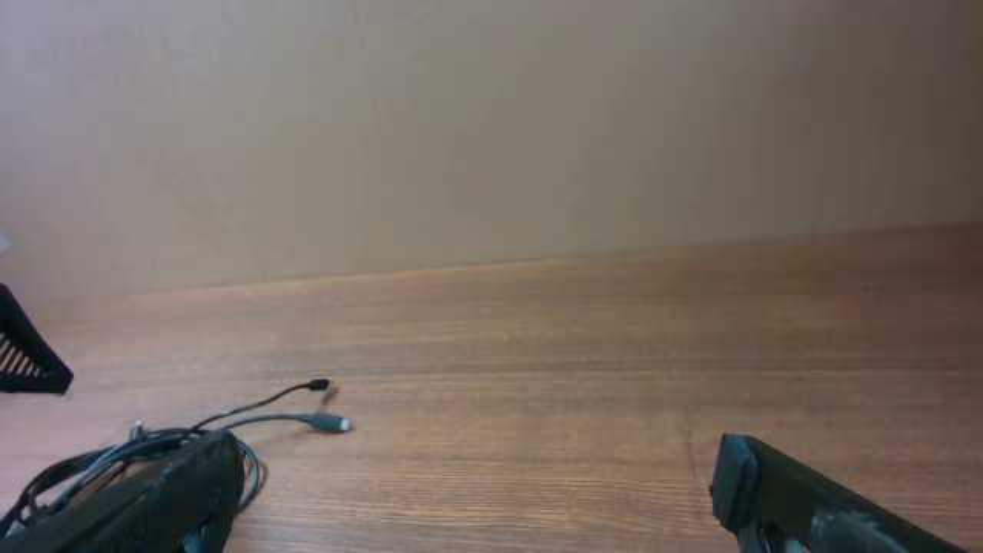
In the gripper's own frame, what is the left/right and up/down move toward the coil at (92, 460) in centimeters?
30.7 centimeters to the left, 21.8 centimeters down
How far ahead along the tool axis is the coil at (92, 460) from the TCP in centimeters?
21.4 centimeters
